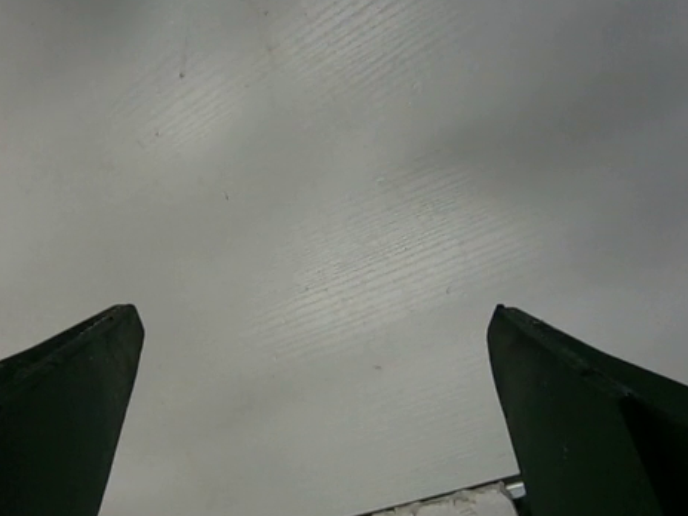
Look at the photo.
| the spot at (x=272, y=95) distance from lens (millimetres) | 295 |
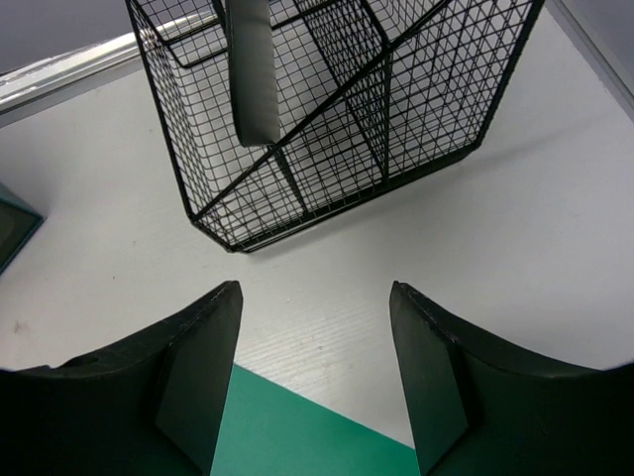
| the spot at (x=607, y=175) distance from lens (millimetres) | 336 |
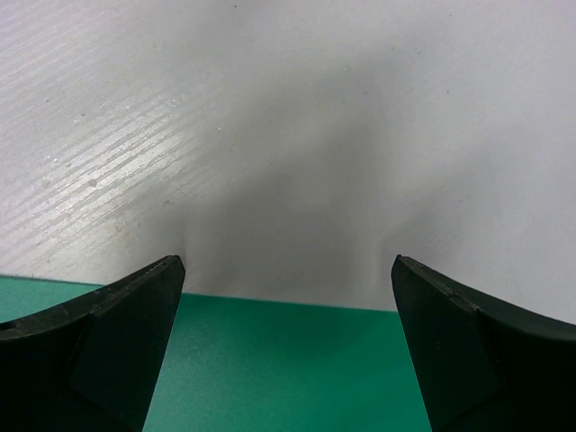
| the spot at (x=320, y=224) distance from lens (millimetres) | 159 |
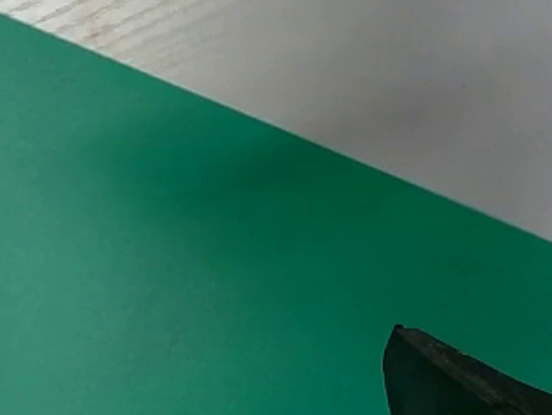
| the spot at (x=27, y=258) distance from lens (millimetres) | 225 |
